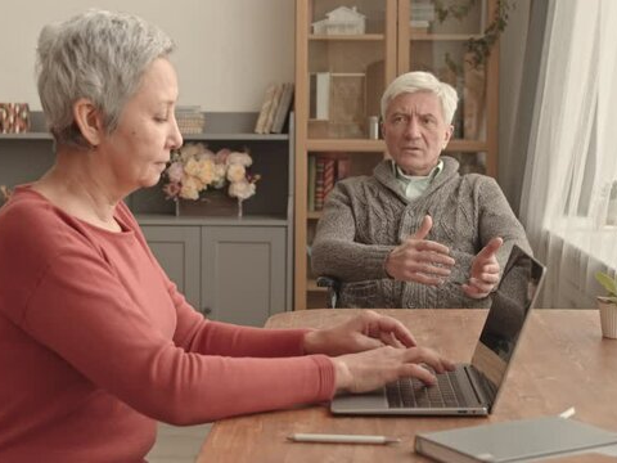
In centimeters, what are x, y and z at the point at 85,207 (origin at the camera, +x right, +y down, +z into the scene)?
(-36, -4, 187)

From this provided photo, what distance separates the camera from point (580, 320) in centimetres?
259

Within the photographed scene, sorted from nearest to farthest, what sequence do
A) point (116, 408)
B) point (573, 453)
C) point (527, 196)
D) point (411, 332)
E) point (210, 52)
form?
point (573, 453) → point (116, 408) → point (411, 332) → point (527, 196) → point (210, 52)

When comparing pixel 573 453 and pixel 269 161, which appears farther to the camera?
pixel 269 161

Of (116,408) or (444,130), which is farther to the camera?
(444,130)

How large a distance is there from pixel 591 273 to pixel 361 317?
1566 mm

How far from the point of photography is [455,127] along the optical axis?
15.7 feet

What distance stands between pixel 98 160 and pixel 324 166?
3014mm

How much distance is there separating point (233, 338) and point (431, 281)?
834 millimetres

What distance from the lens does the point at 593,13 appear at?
3.73 meters

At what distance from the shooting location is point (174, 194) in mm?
4893

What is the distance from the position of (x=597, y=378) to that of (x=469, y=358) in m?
0.26

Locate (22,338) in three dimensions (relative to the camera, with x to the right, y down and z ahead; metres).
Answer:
(-0.43, 0.16, 1.72)

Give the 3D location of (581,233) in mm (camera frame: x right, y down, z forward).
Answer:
(878, 6, 3699)

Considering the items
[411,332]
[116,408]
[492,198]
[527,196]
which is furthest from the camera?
[527,196]

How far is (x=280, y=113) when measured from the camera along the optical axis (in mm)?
4911

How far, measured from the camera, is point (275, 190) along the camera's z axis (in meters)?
5.20

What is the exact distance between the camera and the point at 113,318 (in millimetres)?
1651

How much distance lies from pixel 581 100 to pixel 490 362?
2035 mm

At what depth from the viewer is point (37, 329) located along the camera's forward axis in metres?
1.68

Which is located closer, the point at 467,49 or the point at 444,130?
the point at 444,130

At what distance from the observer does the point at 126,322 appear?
5.44 feet

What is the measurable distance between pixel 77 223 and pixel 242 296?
3.06 meters
